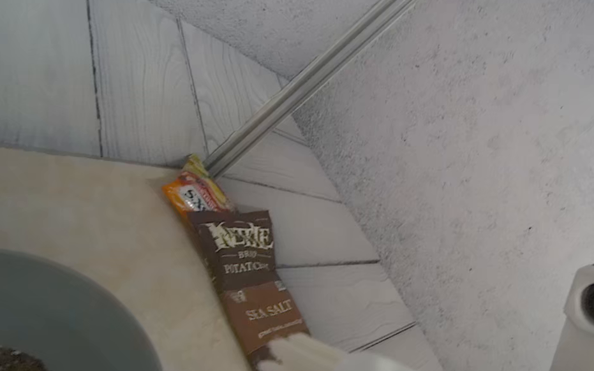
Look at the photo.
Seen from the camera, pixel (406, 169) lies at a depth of 0.807 metres.
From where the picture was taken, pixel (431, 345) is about 0.783 metres away.
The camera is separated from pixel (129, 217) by 0.642 metres.
